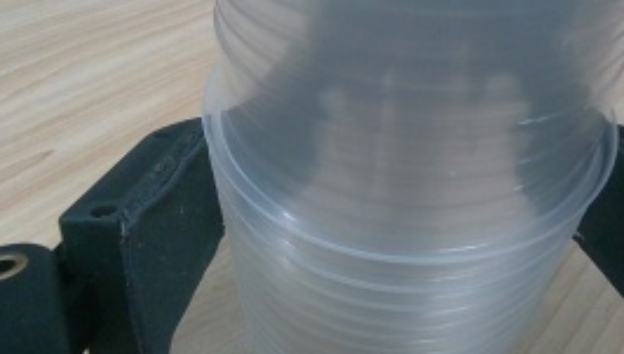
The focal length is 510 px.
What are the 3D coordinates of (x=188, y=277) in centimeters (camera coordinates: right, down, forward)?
(-2.0, 1.7, 8.9)

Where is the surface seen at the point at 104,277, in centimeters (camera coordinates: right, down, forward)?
(-2.7, 1.3, 7.1)

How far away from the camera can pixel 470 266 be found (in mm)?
73

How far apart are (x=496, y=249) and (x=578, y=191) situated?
0.057 feet

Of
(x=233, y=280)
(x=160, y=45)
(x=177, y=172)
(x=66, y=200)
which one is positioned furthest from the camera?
(x=160, y=45)

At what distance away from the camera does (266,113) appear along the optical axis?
7.0 centimetres

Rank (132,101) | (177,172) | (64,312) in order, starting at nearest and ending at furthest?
1. (64,312)
2. (177,172)
3. (132,101)

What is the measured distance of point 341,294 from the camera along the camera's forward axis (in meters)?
0.077

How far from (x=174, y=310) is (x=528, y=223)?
0.057 meters

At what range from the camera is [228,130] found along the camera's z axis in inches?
3.11

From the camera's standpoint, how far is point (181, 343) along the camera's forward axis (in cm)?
16.4

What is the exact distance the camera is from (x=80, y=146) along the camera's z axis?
225mm

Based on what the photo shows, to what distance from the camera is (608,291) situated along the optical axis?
0.169m

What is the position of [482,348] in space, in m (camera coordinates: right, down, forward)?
(0.031, 0.031, 0.092)

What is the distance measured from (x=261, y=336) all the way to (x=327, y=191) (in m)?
0.050

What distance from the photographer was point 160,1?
310mm

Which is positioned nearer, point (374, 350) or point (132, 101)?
point (374, 350)

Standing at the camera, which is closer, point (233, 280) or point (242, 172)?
point (242, 172)

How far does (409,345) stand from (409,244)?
0.022 m

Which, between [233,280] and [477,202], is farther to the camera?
[233,280]

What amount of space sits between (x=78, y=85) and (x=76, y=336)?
0.214 m

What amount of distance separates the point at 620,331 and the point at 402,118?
0.144 m

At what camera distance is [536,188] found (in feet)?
0.235
